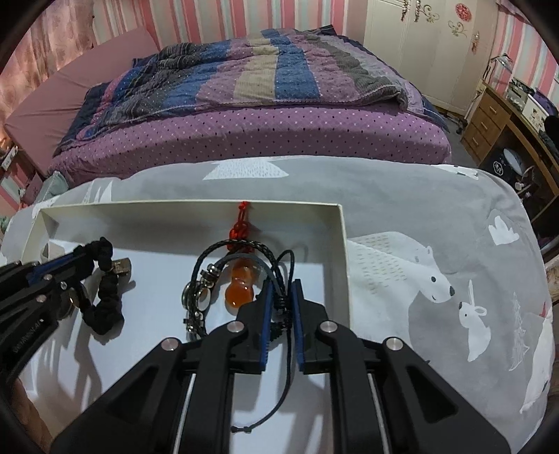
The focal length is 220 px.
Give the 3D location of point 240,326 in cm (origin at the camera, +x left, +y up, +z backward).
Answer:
(1.5, -3.8, -7.7)

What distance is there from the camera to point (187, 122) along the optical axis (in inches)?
27.31

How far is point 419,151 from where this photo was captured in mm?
695

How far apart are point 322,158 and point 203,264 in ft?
0.450

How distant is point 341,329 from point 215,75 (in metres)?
1.114

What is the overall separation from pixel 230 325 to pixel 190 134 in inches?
31.02

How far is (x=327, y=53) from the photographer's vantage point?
950 millimetres

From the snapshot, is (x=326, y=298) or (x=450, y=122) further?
(x=450, y=122)

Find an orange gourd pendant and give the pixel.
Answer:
(239, 283)

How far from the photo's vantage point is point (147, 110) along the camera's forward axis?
70.5 cm

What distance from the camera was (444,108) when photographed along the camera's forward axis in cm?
163.4

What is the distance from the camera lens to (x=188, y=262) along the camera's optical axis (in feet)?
0.455

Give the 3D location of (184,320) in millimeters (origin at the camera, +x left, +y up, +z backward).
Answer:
(58, -55, -113)

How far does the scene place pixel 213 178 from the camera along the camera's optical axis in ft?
0.572

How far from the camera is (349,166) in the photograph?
0.181 m

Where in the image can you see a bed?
(244,104)

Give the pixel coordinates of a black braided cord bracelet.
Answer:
(241, 251)

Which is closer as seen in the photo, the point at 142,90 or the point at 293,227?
the point at 293,227

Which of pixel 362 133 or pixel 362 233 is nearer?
pixel 362 233

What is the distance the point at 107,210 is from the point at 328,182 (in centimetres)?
18.2
